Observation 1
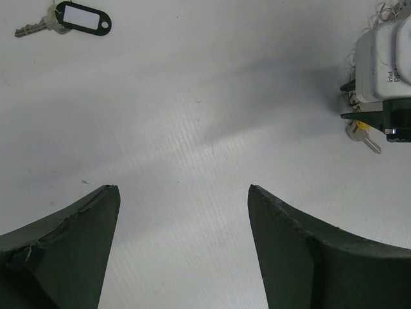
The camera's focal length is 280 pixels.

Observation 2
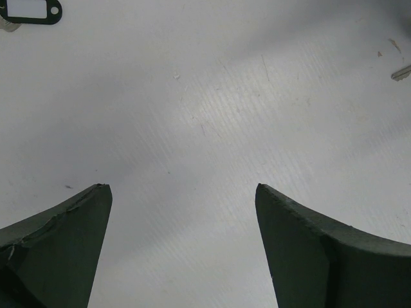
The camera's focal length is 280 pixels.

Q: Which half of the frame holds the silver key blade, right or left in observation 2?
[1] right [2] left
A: 1
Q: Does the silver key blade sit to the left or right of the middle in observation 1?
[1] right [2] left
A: 2
